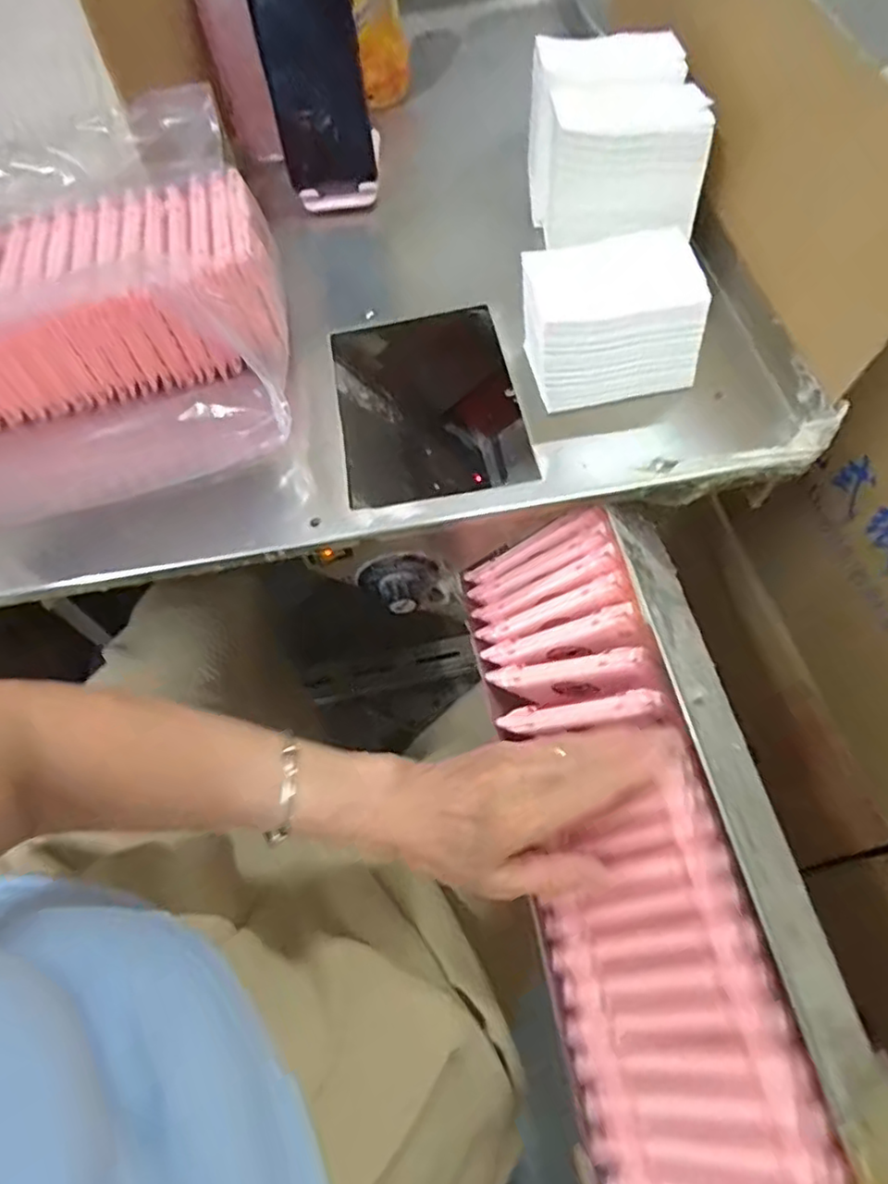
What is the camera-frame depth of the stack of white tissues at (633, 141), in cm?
48.5
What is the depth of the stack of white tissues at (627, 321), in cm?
42.6
